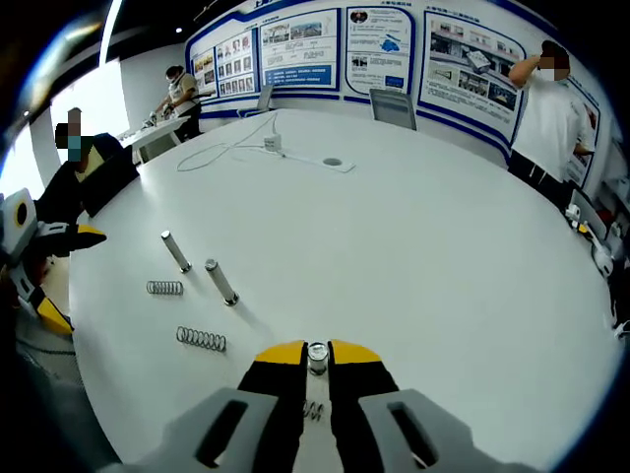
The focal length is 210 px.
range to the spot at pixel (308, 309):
0.189 m
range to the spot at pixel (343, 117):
0.814 m
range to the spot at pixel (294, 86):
1.982 m
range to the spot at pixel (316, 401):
0.128 m
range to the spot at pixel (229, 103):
2.703 m
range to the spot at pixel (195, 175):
0.403 m
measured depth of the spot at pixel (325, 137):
0.562 m
